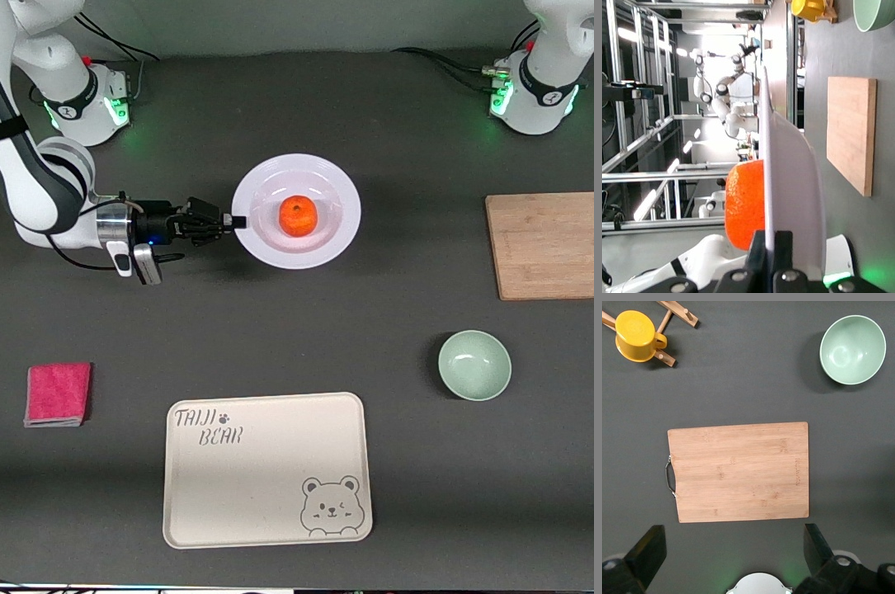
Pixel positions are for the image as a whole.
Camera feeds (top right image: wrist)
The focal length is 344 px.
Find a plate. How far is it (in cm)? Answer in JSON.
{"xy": [795, 151], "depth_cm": 19.2}
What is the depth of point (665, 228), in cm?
145.3
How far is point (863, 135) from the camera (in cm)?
69.6
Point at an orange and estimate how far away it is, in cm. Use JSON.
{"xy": [743, 204], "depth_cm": 20.9}
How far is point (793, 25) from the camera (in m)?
2.142
